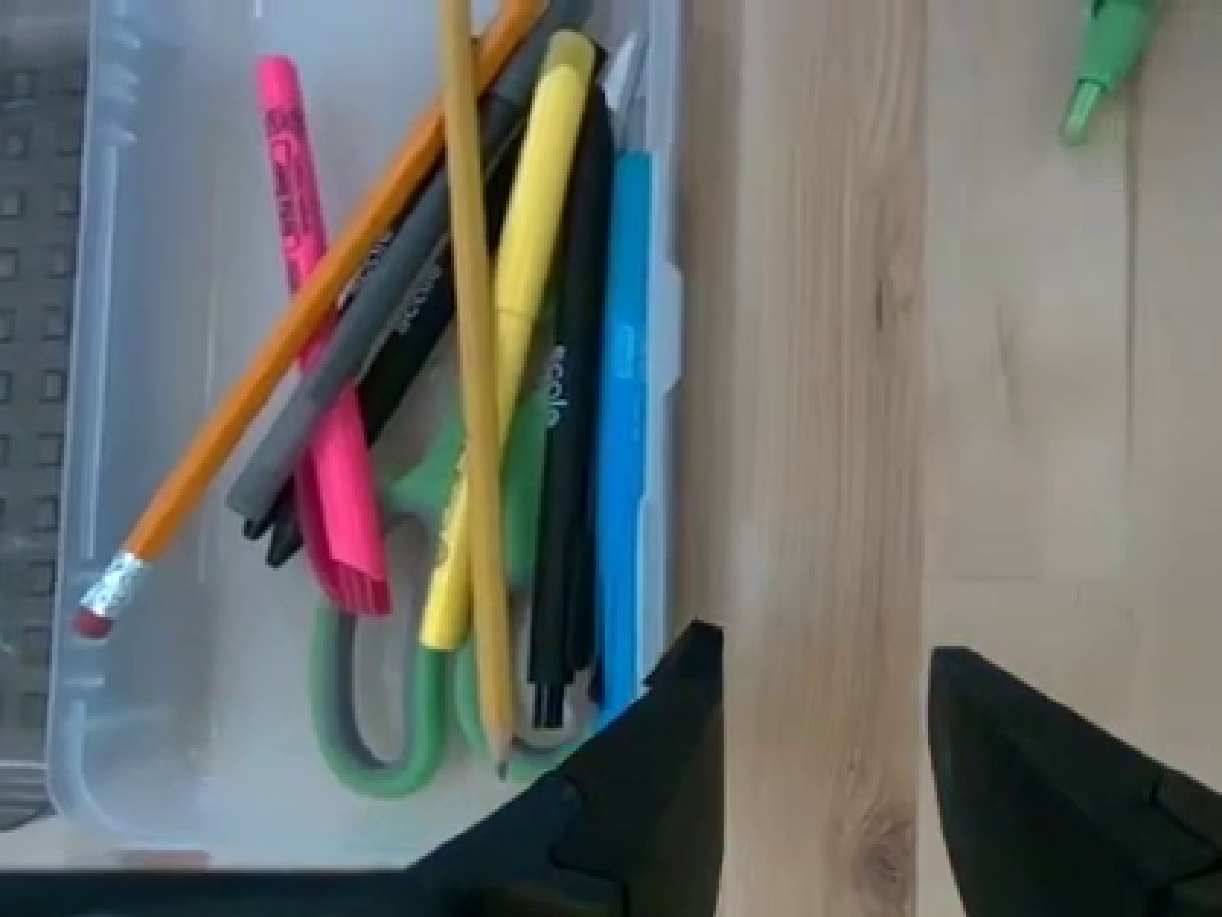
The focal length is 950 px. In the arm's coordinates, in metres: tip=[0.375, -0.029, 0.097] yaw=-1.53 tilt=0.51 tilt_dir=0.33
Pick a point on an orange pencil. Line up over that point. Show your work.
Orange pencil: at (251, 391)
Spot straight below the gripper: (873, 684)
Error right in the picture ~ -0.133 m
Error up in the picture ~ 0.063 m
Picture right, in the arm's axes = (cos(yaw), sin(yaw)) = (cos(-1.53), sin(-1.53)) = (0.041, -0.999)
Picture up, in the arm's axes = (-sin(yaw), cos(yaw)) = (0.999, 0.041)
Move = error right * picture right + error up * picture up = -0.133 * (0.041, -0.999) + 0.063 * (0.999, 0.041) = (0.057, 0.135) m
Goal = tip + move = (0.375, -0.029) + (0.057, 0.135) = (0.432, 0.106) m
Length of the move = sqrt(0.057**2 + 0.135**2) = 0.147 m
Already lined up (within 0.02 m)? 0.147 >= 0.02, so no
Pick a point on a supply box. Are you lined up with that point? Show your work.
Supply box: at (138, 586)
Spot straight below the gripper: (873, 684)
Error right in the picture ~ -0.155 m
Error up in the picture ~ 0.020 m
Picture right, in the arm's axes = (cos(yaw), sin(yaw)) = (cos(-1.53), sin(-1.53)) = (0.041, -0.999)
Picture up, in the arm's axes = (-sin(yaw), cos(yaw)) = (0.999, 0.041)
Move = error right * picture right + error up * picture up = -0.155 * (0.041, -0.999) + 0.020 * (0.999, 0.041) = (0.014, 0.156) m
Goal = tip + move = (0.375, -0.029) + (0.014, 0.156) = (0.389, 0.127) m
Length of the move = sqrt(0.014**2 + 0.156**2) = 0.157 m
Lined up (within 0.02 m)? 0.157 >= 0.02, so no
